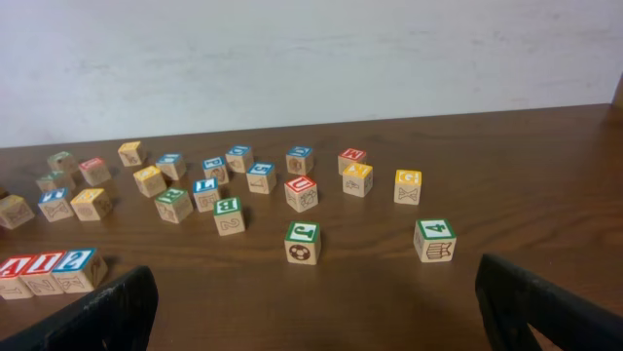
1. Along the gripper's axis, how far is the plain tan block @ [91, 204] ahead of the jaws in millimeters? Just the number.
270
2. Relative to where the hand is now, is the plain tan block @ [91, 204] left or right?
left
